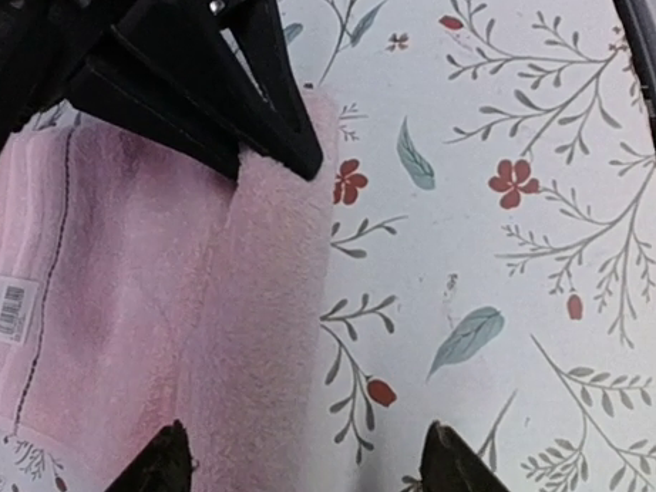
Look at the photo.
What is the distance between the camera and the spot at column 309, row 309? Tell me briefly. Maybe 16.7 cm.
What is the distance between the camera and the spot at column 91, row 381? Tell me briefly. Maybe 18.3 cm.
What is the distance between the camera and the spot at column 404, row 107? Tell me briefly. Maybe 18.5 cm.
